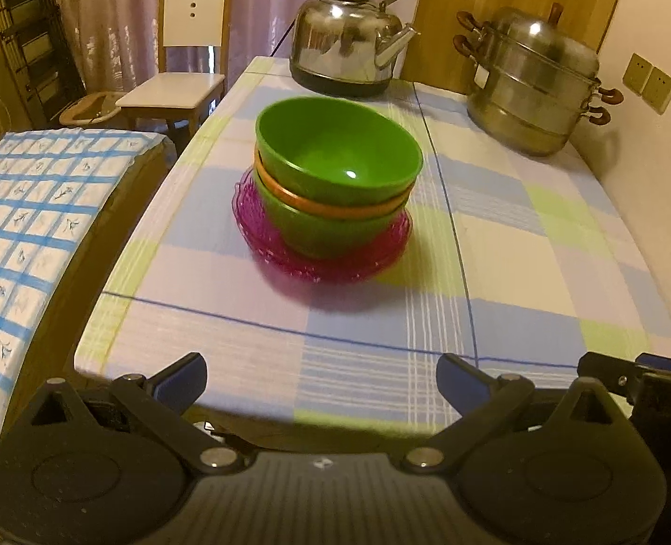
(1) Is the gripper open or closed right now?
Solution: Open
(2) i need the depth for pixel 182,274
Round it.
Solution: That's 33cm.
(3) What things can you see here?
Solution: Stacked bowls, a pink-purple plate, kettle, steamer pot, table, checkered cloth, chair, bed, curtains, wall outlets, gripper
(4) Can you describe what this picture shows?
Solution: A gripper faces a table with a checkered cloth, holding stacked green and orange bowls on a pink-purple plate, with a steel kettle and a steamer pot behind them.
